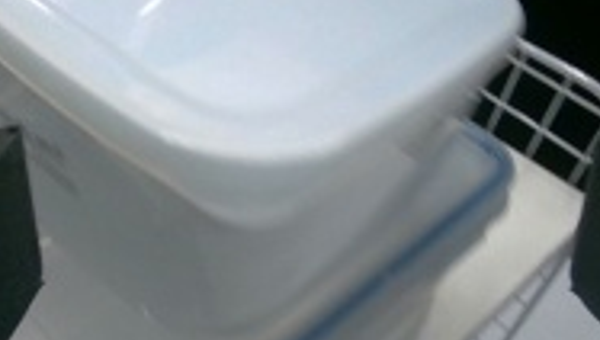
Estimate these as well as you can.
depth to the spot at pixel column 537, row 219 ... 33 cm.
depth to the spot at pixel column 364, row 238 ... 20 cm.
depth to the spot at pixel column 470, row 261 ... 30 cm.
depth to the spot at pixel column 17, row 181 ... 10 cm.
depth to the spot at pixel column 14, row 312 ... 9 cm.
